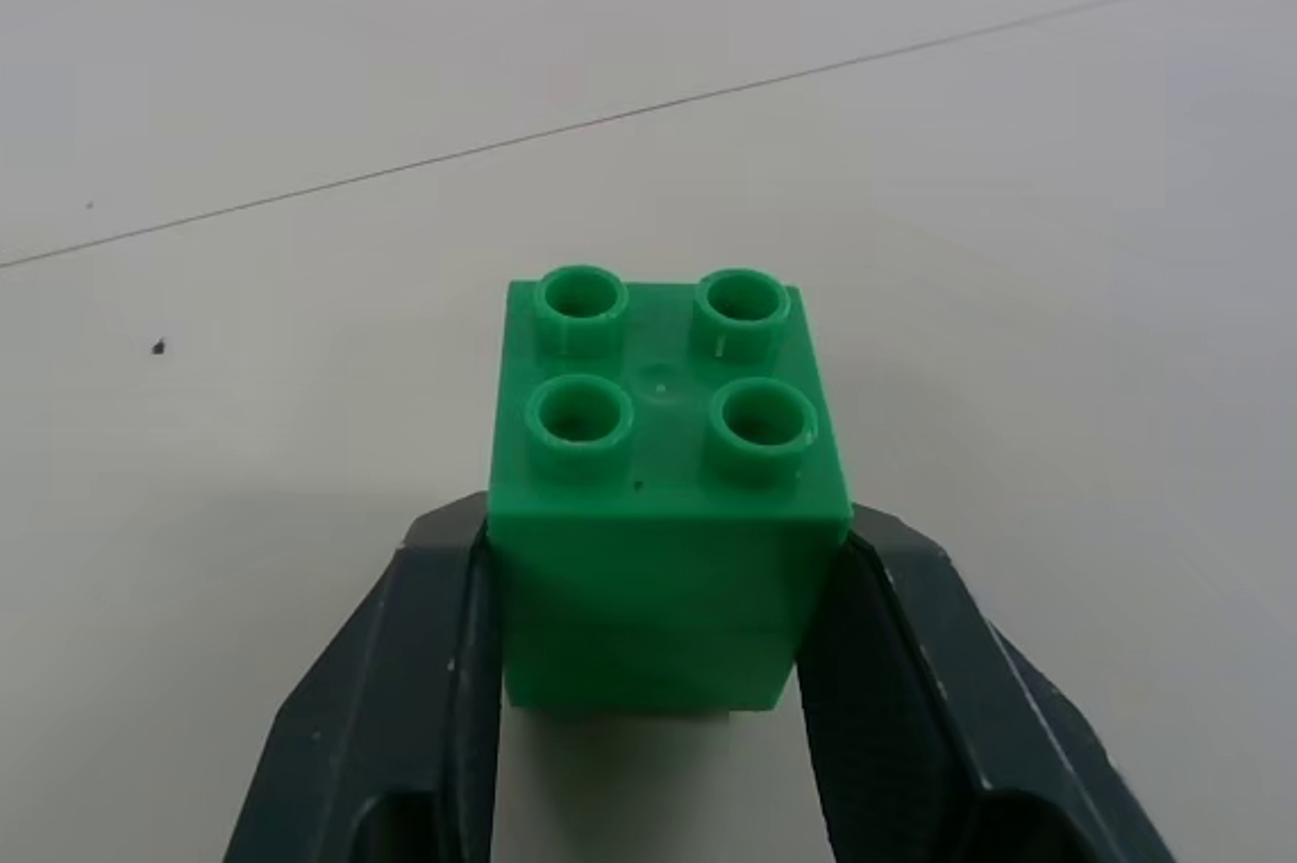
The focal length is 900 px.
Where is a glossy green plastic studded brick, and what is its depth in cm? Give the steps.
Location: (657, 489)
Opposite edges: (489, 488), (848, 493)
Size in pixels = √((848 - 489)² + (493 - 488)²) = 359 px
True size ≈ 3.1 cm
Distance = focal length × true size / size in pixels = 900 × 3.1 / 359 = 7.8 cm
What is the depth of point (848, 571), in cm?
7.9
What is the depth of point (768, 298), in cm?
9.1
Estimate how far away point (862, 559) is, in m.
0.077
